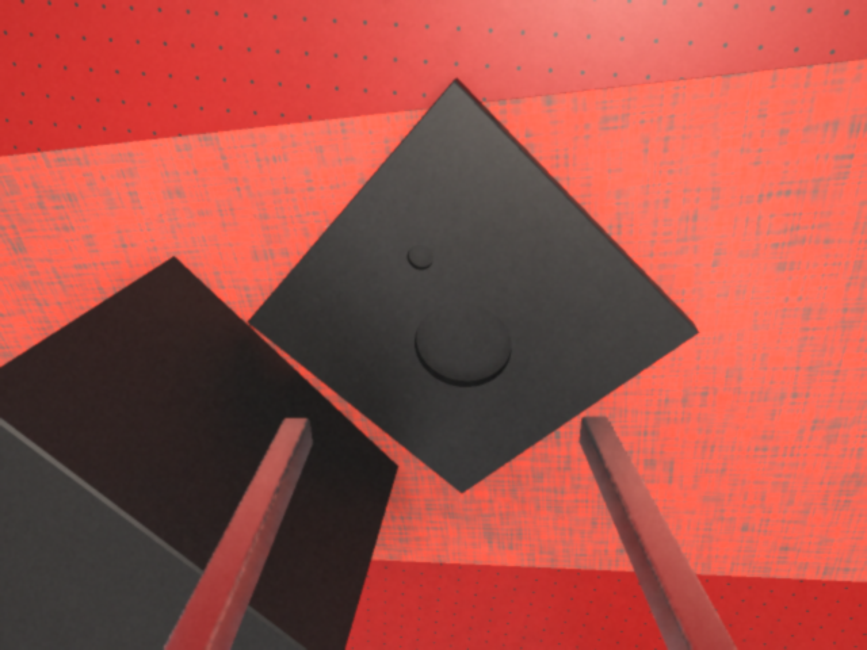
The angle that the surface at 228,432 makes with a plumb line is 0°.
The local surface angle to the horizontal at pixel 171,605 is 0°.
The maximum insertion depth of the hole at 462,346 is 4 millimetres.
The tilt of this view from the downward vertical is 29°.
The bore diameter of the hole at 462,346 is 36 millimetres.
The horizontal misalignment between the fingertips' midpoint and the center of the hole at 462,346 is 4 millimetres.
